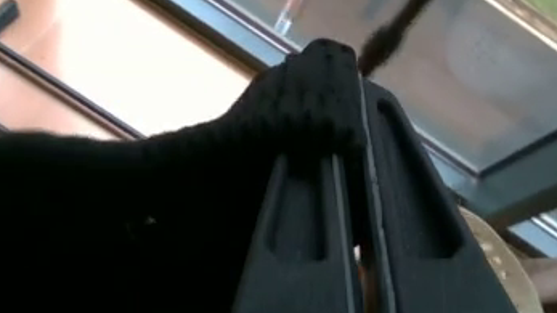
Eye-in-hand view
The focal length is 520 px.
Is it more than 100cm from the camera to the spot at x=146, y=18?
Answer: yep
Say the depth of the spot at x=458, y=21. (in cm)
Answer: About 112.7cm.
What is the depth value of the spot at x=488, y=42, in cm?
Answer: 112.5cm.
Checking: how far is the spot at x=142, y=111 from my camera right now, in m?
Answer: About 1.278m.
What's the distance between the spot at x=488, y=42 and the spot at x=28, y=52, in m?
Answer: It comes to 1.074m.
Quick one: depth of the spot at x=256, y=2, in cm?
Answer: 139.4cm or so.
